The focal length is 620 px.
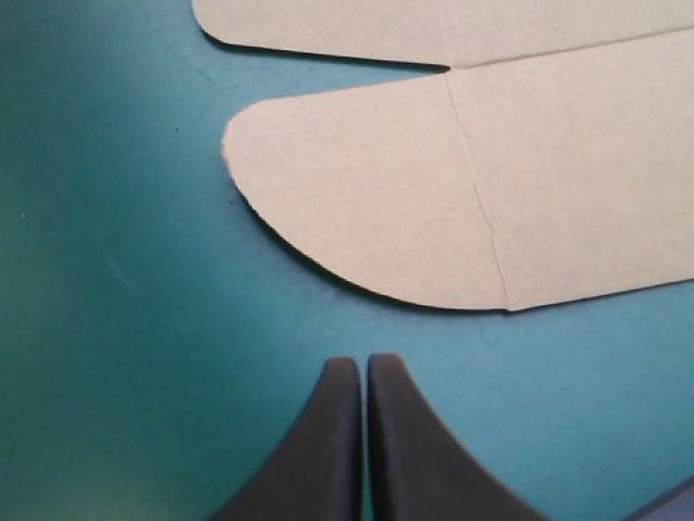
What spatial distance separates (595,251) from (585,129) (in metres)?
0.048

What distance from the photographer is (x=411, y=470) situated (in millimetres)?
79

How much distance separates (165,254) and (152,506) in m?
0.084

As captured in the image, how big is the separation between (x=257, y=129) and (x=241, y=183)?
0.91 inches

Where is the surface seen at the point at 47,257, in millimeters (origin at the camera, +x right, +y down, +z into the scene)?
(-108, -1, 228)

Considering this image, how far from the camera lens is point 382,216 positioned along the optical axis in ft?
0.745

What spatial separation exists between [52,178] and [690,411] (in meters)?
0.240

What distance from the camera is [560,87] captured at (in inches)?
9.42

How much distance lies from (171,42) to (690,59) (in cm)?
20.6

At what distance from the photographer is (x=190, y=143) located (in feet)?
0.782

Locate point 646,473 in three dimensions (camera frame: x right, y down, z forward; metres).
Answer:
(0.096, 0.068, 0.202)

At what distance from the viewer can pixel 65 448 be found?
210 millimetres

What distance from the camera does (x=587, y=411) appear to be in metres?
0.207

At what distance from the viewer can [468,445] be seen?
206 millimetres

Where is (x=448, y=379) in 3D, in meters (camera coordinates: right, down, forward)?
(0.034, 0.040, 0.211)

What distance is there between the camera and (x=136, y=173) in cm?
23.6

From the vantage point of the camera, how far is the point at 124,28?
253mm

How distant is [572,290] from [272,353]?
0.351 ft
